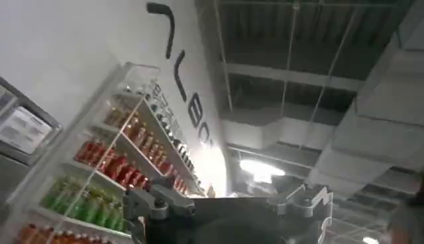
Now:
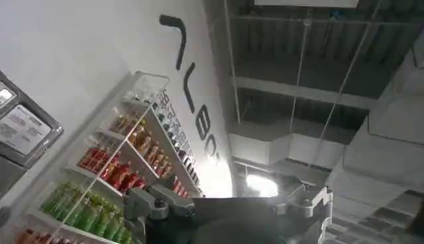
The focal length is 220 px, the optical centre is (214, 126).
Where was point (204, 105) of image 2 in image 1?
[196, 93]
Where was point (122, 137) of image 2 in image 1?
[117, 130]
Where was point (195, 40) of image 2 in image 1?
[183, 27]
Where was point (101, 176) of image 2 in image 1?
[99, 168]
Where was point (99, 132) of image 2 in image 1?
[93, 126]
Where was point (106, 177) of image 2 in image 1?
[103, 169]
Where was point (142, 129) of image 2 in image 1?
[136, 121]
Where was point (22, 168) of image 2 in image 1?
[27, 167]
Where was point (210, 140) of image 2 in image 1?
[203, 127]
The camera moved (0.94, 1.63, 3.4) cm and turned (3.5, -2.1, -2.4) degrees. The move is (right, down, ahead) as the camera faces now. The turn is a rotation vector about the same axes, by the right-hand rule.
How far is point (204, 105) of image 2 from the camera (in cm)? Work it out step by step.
Match in image 1: (196, 93)
Lens distortion: small
Without the rotation = (196, 93) rotated by (-3.5, 2.1, 2.4) degrees = (205, 106)
Shift in x = 205 - 204 = 1 px, too small to triangulate
Depth by eye ~ 356.3 cm
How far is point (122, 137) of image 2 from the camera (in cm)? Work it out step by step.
Match in image 1: (117, 130)
Lens distortion: small
Without the rotation = (117, 130) rotated by (-3.5, 2.1, 2.4) degrees = (126, 139)
Shift in x = 126 - 122 = 4 px, too small to triangulate
Depth by eye ~ 155.9 cm
